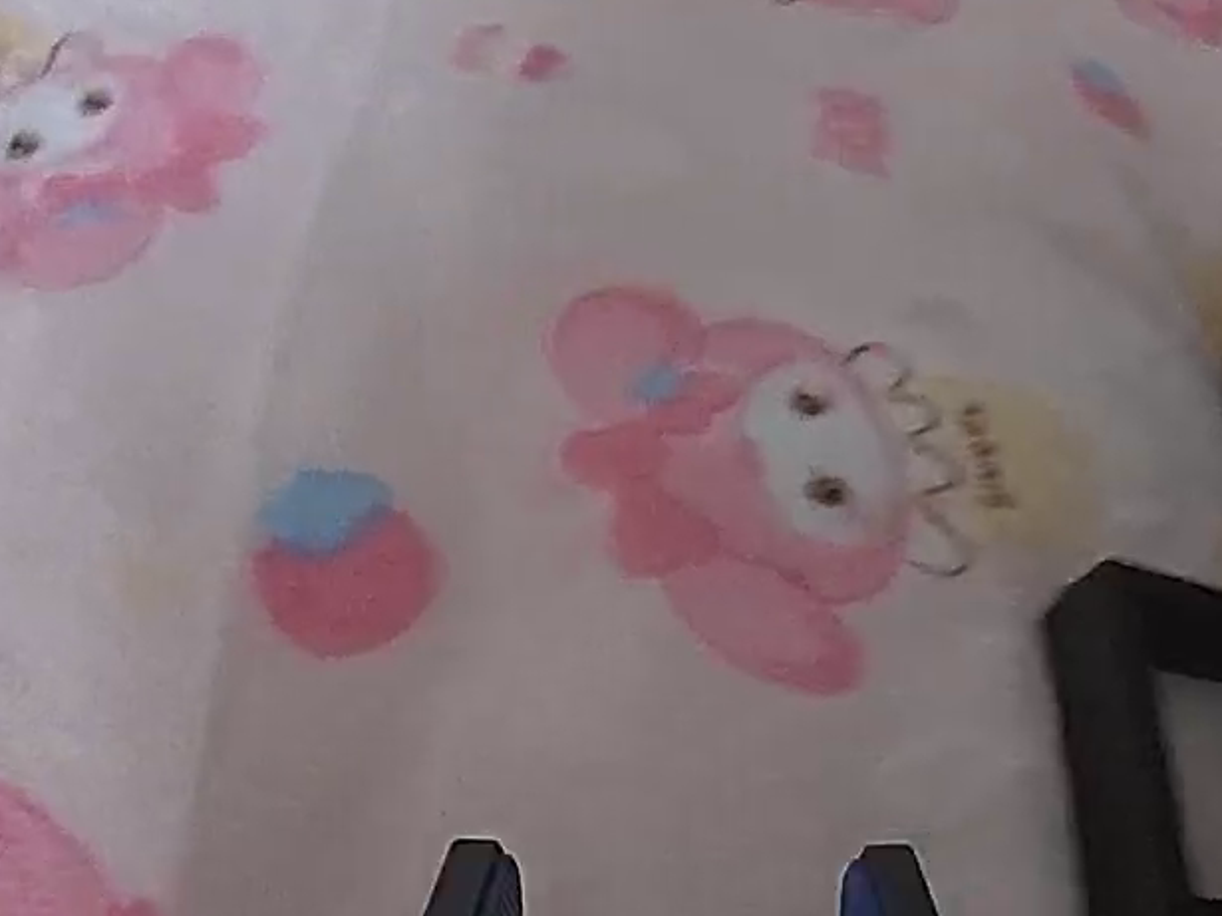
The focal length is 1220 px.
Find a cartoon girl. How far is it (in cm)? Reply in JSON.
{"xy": [769, 469], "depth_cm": 20.8}
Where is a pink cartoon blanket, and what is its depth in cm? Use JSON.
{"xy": [140, 191], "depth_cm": 21.2}
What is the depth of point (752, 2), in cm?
29.1
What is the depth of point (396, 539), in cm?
18.4
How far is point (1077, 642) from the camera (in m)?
0.194
